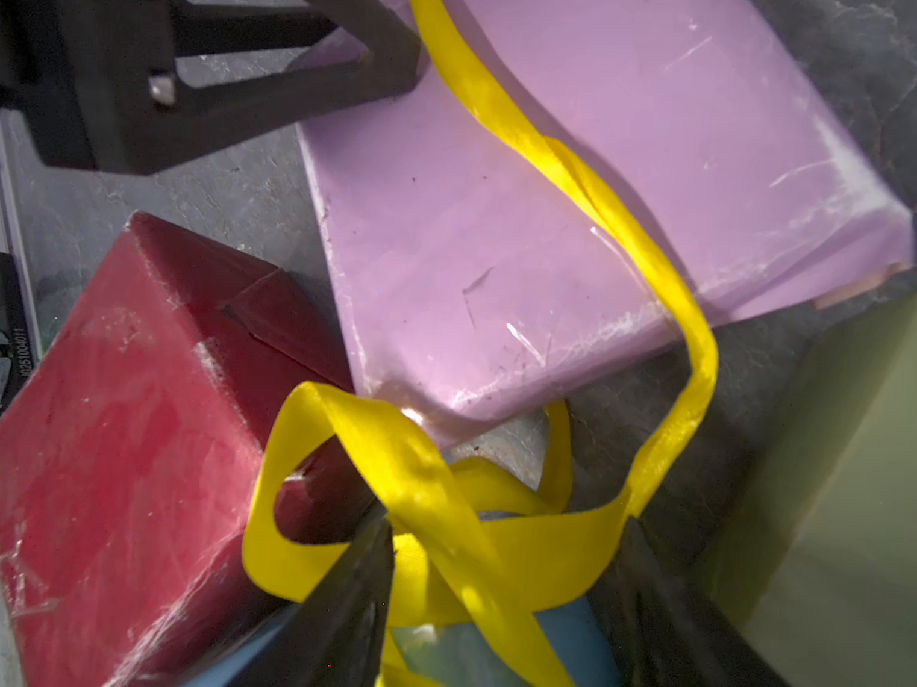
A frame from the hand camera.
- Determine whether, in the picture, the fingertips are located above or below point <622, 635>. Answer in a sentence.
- In the picture, the fingertips are above point <622, 635>.
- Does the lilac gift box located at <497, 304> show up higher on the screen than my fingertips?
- Yes.
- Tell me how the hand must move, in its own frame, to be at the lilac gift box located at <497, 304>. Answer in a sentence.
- 0.002 m left, 0.044 m up and 0.030 m forward to get there.
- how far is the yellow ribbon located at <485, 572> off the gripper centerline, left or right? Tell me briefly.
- Roughly 0.004 m left for the yellow ribbon located at <485, 572>.
